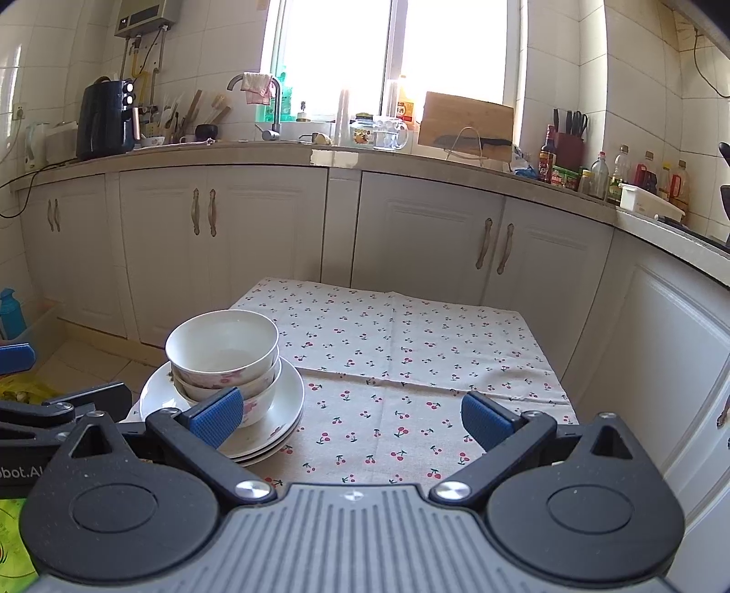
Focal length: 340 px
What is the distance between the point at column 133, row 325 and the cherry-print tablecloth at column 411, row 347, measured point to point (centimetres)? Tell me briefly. ~113.5 cm
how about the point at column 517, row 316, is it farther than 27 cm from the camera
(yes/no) yes
